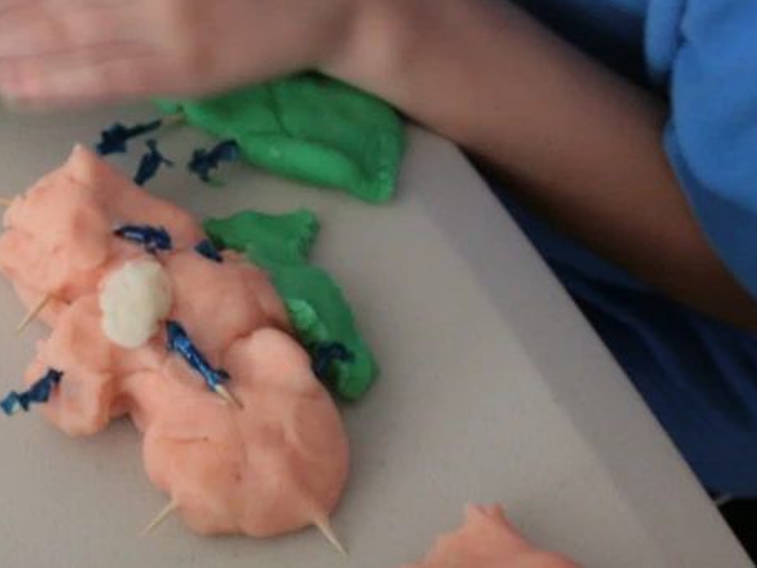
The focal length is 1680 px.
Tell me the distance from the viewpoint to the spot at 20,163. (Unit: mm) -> 589 mm
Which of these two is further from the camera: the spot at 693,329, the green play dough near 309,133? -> The spot at 693,329
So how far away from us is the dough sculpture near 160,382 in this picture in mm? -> 514 mm
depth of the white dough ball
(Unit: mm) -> 512 mm
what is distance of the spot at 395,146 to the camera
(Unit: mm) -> 585 mm
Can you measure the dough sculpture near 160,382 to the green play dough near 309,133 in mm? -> 112 mm
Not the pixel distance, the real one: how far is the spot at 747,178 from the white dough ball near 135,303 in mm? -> 227 mm
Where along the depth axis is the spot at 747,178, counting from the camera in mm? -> 589 mm
